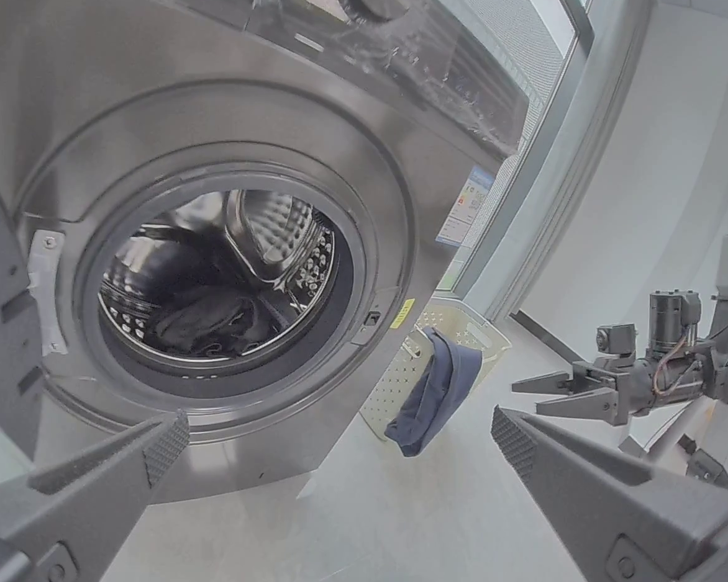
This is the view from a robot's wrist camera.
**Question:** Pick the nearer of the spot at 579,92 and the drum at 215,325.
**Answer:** The drum at 215,325

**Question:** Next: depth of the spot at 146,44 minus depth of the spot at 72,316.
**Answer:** -8.1 centimeters

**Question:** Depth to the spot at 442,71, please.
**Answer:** 26.3 centimeters

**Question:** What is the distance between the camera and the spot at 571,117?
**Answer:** 155.7 centimeters

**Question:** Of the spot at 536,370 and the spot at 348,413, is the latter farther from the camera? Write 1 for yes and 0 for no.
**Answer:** 0

